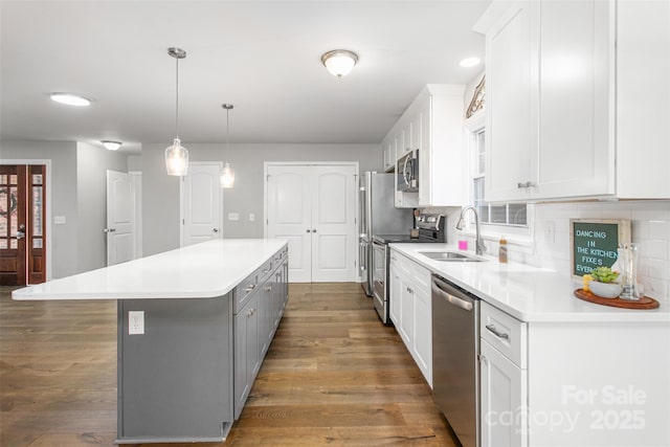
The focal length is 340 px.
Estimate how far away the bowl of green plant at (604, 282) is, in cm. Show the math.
Edges: (587, 285), (621, 285)
True span ≈ 13.0 cm
Apparent span = 621 - 587 = 34 px
Distance from the camera = focal length × true span / apparent span = 340 × 13.0 / 34 = 130.0 cm
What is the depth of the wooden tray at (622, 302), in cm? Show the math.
Edges: (574, 295), (659, 305)
True span ≈ 31.6 cm
Apparent span = √((659 - 574)² + (305 - 295)²) = 86 px
Distance from the camera = focal length × true span / apparent span = 340 × 31.6 / 86 = 124.9 cm
